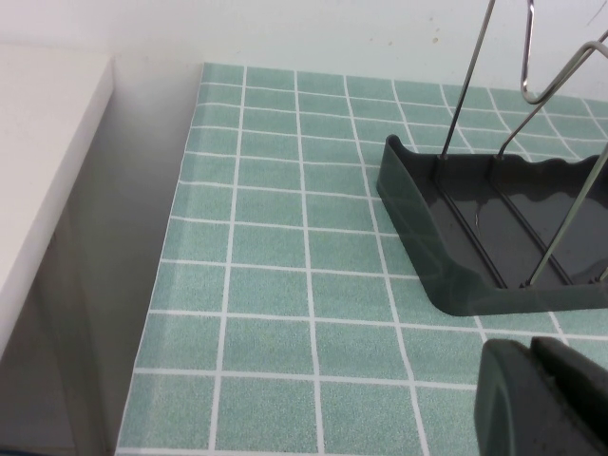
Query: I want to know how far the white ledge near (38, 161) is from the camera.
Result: The camera is 0.436 meters from the white ledge near (38, 161).
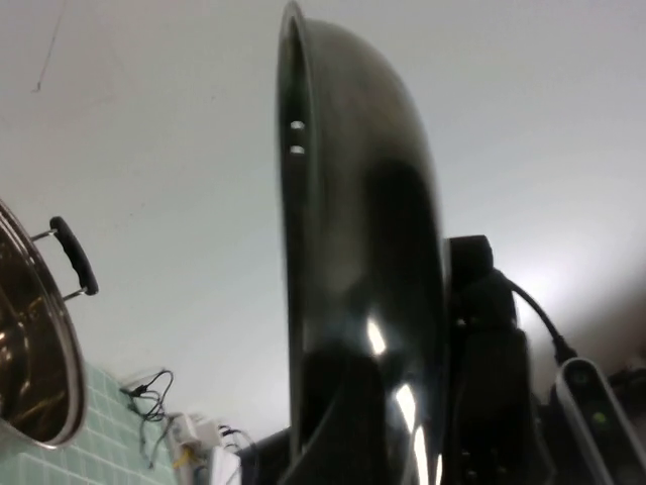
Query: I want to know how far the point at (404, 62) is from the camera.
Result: The camera is 0.619 meters from the point at (404, 62).
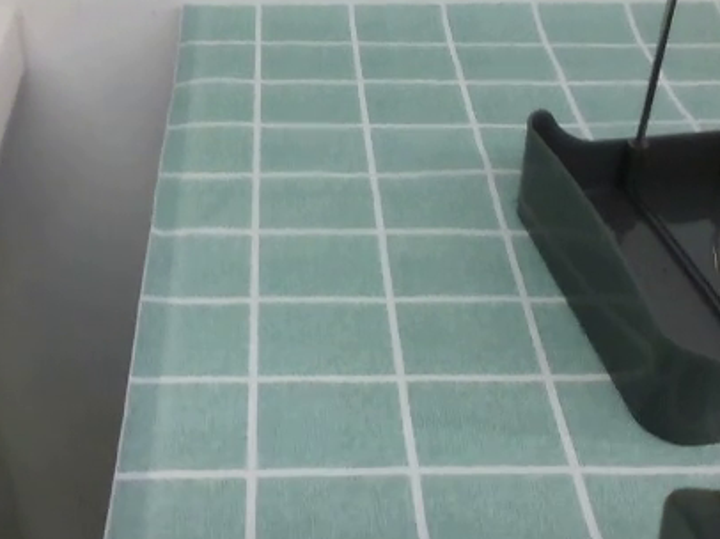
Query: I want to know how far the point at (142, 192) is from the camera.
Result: The camera is 0.677 meters from the point at (142, 192).
